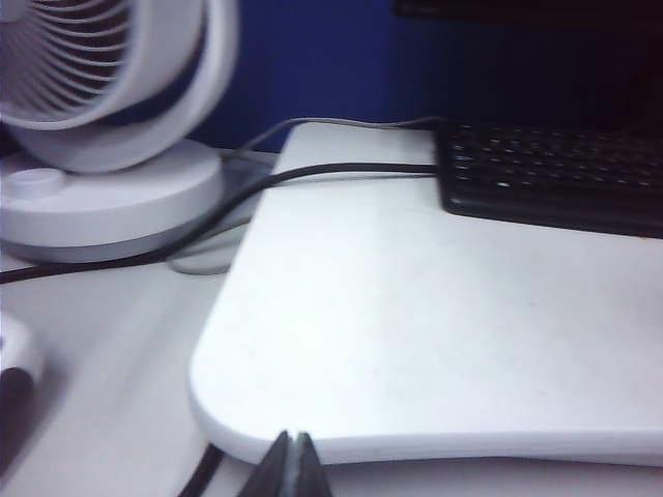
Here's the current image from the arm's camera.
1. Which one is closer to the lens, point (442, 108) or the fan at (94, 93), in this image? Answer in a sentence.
Of point (442, 108) and the fan at (94, 93), nearest the camera position is the fan at (94, 93).
